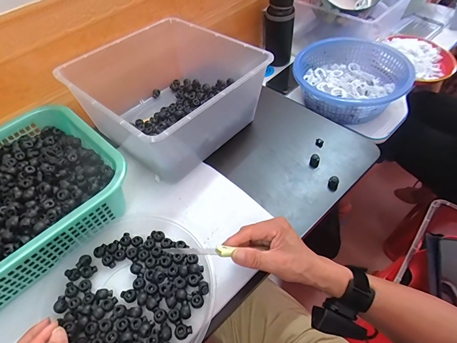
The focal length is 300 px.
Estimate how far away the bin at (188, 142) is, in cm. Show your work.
Edge pixels: (131, 155), (263, 49)
Physical size: about 33.7 cm
Apparent size = sqrt((263 - 131)^2 + (155 - 49)^2) = 169 px
Depth = focal length * physical size / apparent size = 300 * 33.7 / 169 = 59.8 cm
